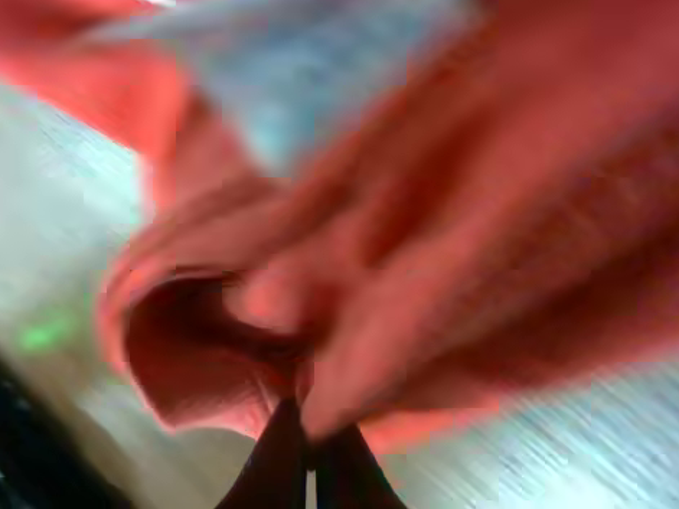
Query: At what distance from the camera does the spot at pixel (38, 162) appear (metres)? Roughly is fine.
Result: The depth is 0.17 m.
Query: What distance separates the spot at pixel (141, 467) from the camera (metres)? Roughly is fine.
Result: Looks like 0.20 m.
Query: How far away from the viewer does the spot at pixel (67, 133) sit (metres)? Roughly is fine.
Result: The spot at pixel (67, 133) sits about 0.16 m away.
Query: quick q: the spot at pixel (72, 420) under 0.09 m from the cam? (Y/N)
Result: N
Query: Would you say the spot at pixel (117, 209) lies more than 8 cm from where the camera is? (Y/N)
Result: Y
